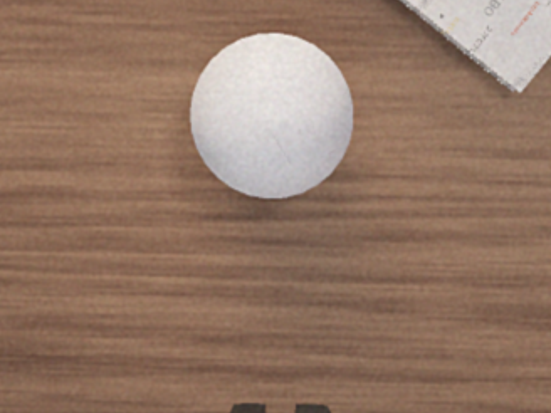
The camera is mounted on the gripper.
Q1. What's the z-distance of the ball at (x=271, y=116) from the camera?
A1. around 212mm

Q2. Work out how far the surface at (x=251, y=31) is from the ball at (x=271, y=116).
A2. around 71mm

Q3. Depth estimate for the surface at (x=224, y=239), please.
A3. around 287mm

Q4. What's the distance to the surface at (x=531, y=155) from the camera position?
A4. around 276mm

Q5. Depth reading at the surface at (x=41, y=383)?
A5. around 303mm

